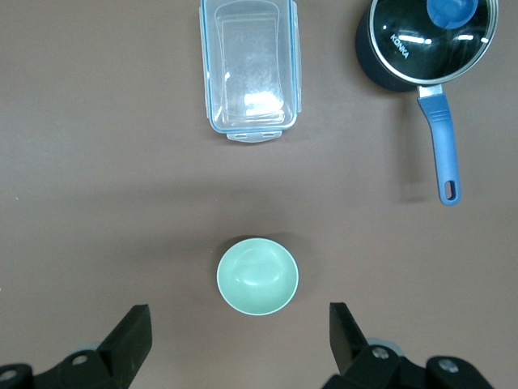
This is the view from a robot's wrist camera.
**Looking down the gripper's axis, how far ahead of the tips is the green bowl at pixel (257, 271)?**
39.0 centimetres.

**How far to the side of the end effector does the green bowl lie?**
0.9 centimetres to the right.

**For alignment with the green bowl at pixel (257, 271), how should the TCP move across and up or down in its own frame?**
0.9 centimetres to the right; 12.3 centimetres down.

